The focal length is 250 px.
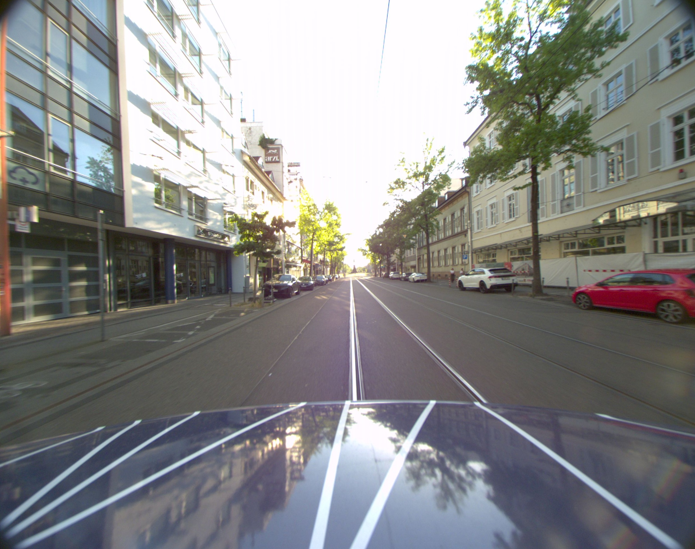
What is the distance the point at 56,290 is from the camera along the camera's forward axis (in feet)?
29.6

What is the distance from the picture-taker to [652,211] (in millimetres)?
11538

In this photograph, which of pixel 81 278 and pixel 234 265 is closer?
pixel 81 278

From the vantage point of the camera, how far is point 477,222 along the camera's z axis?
27.8 metres

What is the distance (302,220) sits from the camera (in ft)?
97.0

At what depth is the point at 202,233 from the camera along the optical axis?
15221 mm

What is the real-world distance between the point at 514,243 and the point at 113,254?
87.6 ft

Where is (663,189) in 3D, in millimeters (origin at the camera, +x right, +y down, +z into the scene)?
(13962, -3733, 11006)

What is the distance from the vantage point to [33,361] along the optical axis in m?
5.29

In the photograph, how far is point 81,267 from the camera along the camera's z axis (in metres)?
9.89

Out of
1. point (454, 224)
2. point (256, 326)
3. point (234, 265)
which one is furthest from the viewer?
point (454, 224)

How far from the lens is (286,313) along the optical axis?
11.1 meters

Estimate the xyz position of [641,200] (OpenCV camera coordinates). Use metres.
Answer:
(14.06, -3.54, 11.95)

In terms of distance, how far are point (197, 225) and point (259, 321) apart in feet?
29.7

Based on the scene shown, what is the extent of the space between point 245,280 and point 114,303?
10517 mm

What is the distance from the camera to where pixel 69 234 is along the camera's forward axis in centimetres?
945

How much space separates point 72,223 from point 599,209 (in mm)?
24382

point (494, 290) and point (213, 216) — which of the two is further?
point (213, 216)

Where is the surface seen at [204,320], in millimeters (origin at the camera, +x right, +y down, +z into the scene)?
(-5492, 1795, 9711)

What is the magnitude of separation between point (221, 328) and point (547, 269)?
19751 mm

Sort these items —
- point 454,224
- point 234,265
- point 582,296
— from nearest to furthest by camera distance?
point 582,296 → point 234,265 → point 454,224

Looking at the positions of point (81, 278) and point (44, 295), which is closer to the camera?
point (44, 295)

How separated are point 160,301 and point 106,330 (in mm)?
6091
